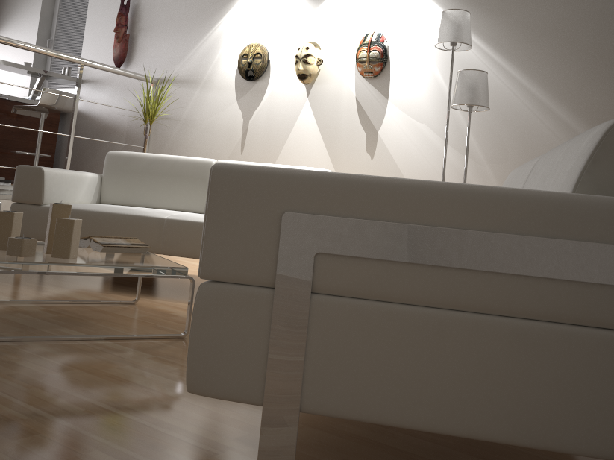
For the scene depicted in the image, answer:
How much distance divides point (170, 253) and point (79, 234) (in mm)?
1041

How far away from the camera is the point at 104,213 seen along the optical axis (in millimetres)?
3453

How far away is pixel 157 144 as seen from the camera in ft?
18.7

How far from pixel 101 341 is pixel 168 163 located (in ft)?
6.53

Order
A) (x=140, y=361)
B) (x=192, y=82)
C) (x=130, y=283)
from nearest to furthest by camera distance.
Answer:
(x=140, y=361) → (x=130, y=283) → (x=192, y=82)

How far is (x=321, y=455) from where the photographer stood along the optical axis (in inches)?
57.4

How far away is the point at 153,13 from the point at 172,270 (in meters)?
4.13

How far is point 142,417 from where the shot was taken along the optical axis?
1583 mm

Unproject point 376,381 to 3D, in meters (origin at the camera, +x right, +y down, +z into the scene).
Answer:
(0.11, 0.24, 1.08)

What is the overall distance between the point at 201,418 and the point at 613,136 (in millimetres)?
1097

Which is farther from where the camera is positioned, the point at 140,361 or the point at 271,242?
the point at 140,361

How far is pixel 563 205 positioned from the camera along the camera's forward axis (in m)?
1.03

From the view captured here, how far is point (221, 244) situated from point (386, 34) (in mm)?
3604

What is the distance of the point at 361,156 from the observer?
449cm

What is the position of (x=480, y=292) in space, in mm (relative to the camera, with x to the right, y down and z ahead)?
(274, 97, 1053)

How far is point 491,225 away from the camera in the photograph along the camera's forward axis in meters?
1.05

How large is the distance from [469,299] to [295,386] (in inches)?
12.4

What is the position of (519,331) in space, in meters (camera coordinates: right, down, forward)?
(0.33, 0.15, 1.04)

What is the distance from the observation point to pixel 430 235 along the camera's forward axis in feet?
3.48

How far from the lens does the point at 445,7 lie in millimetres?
4137

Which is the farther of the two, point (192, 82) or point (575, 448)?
point (192, 82)

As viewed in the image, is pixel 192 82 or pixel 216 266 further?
pixel 192 82

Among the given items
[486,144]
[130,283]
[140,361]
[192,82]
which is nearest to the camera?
[140,361]
